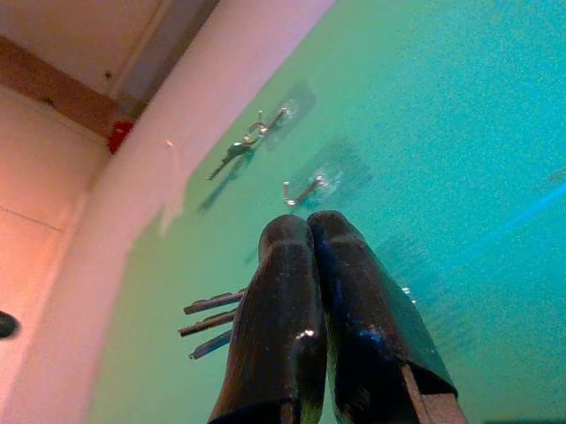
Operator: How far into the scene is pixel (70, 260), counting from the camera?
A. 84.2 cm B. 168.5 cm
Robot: A
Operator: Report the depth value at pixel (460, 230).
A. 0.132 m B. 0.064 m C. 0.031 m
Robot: A
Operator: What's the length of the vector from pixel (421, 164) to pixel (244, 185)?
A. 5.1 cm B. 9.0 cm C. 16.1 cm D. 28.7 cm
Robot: C
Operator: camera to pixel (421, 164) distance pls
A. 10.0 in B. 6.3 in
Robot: B
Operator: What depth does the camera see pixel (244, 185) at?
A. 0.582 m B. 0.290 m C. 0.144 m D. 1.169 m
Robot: B
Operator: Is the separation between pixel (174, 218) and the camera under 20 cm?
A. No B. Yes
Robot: A
